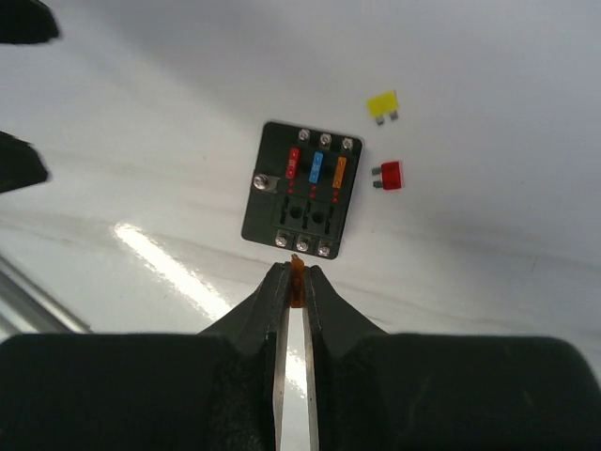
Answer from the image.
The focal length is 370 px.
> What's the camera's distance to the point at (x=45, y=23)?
15.3 centimetres
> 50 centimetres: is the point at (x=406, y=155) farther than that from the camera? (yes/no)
no
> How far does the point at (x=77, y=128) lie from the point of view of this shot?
28.1 centimetres
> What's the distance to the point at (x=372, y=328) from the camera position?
8.8 centimetres
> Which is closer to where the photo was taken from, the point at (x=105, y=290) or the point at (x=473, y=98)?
the point at (x=473, y=98)
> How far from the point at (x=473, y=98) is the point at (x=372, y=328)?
21.5 centimetres
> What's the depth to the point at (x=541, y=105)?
24.0 centimetres
